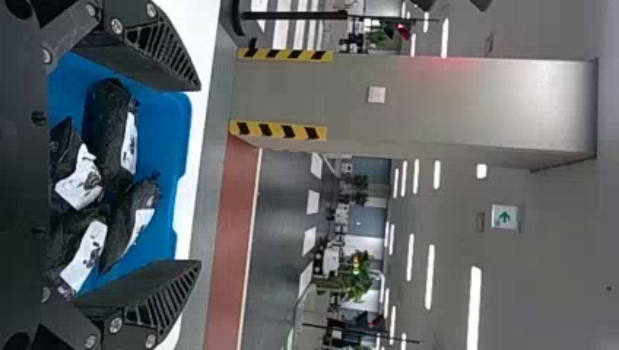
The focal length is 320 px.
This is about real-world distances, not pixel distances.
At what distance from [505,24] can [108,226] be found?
4.63 meters

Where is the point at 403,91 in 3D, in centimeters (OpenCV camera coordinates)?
(67.9, -62.9, 241.0)

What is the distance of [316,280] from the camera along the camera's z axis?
886.0cm

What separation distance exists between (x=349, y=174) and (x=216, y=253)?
28.850 feet

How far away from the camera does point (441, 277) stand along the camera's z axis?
567.7 centimetres

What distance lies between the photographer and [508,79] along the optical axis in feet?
7.59

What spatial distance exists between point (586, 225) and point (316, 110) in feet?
6.91

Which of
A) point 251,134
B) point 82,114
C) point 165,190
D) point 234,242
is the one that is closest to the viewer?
point 82,114

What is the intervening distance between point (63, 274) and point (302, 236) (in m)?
6.57

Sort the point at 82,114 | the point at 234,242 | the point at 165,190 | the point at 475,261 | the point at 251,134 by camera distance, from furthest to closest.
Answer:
1. the point at 475,261
2. the point at 234,242
3. the point at 251,134
4. the point at 165,190
5. the point at 82,114

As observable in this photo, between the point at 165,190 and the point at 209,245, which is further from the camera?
the point at 209,245

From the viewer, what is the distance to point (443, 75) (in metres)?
2.39

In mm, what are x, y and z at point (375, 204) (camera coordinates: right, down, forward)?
(2136, 1090, 11031)

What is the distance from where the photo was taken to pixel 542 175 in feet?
9.10

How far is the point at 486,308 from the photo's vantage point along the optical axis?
3.71 meters

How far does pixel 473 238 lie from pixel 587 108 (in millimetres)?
2478

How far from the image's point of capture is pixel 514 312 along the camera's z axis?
3.08m

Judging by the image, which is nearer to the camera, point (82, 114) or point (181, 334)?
point (82, 114)

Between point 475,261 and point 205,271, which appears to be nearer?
point 205,271

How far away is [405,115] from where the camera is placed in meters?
2.38

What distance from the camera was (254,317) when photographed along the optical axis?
3.78 m

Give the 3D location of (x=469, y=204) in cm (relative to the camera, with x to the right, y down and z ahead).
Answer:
(222.2, 45.0, 453.0)

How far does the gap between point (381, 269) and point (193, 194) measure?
1091.8cm
